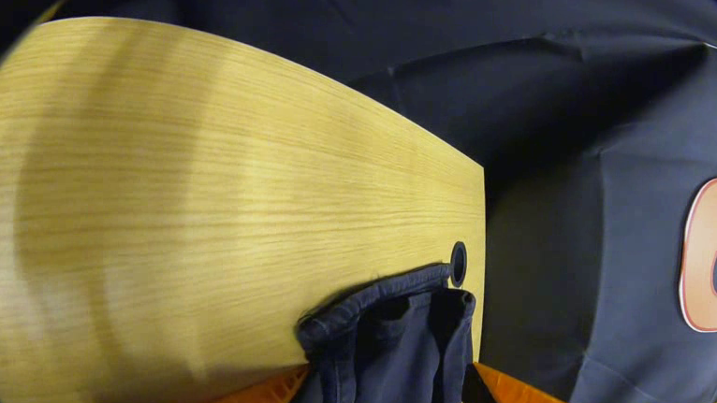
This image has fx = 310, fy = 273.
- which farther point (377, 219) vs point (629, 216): Point (629, 216)
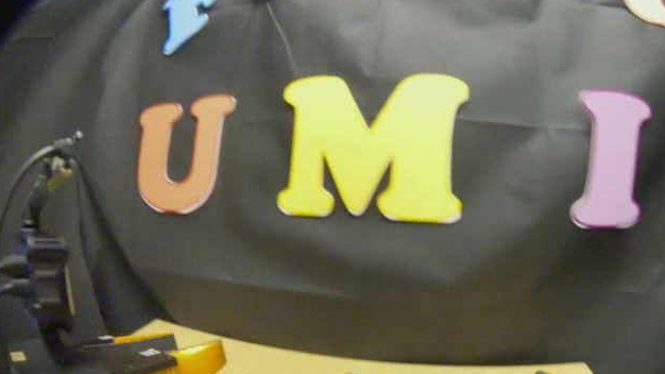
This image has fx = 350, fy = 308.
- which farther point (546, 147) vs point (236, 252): Point (236, 252)
